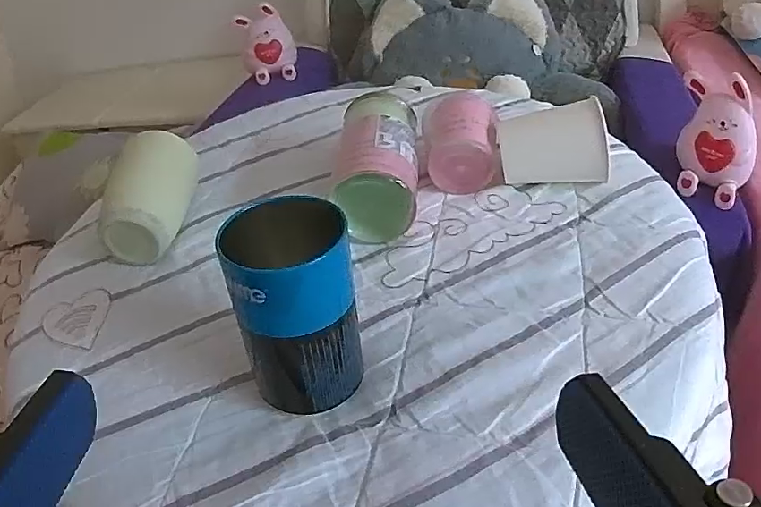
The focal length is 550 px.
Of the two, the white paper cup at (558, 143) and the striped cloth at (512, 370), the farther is the white paper cup.
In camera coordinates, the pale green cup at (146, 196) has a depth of 433 millimetres.
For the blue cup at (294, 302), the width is 61 millimetres.
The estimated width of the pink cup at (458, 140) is 57 millimetres.
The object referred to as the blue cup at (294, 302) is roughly 123 millimetres long.
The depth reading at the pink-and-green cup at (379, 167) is 395 millimetres.
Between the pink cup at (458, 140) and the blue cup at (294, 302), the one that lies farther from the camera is the pink cup.
